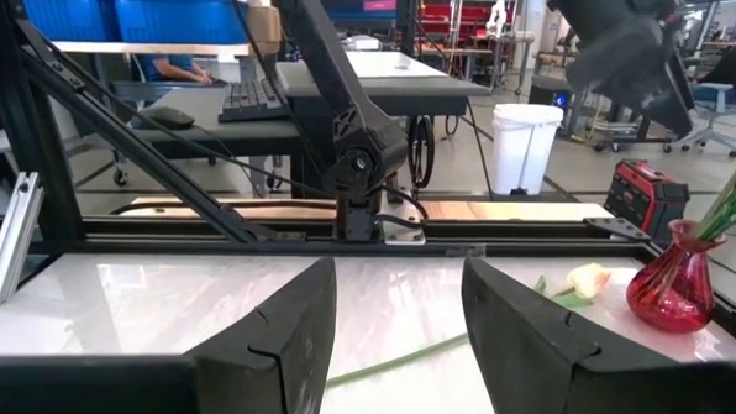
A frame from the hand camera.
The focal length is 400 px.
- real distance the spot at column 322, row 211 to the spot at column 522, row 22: 4.480 metres
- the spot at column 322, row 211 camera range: 0.579 metres
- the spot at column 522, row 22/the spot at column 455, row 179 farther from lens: the spot at column 522, row 22
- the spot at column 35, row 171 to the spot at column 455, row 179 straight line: 2.823 metres
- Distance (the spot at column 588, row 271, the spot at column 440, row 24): 4.420 metres
